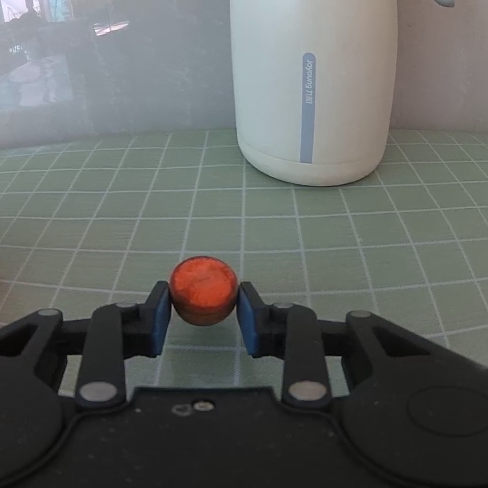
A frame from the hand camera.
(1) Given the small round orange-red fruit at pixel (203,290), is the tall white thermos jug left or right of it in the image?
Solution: right
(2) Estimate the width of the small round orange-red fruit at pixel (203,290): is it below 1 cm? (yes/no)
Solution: no
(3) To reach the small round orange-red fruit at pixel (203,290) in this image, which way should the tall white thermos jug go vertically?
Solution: down
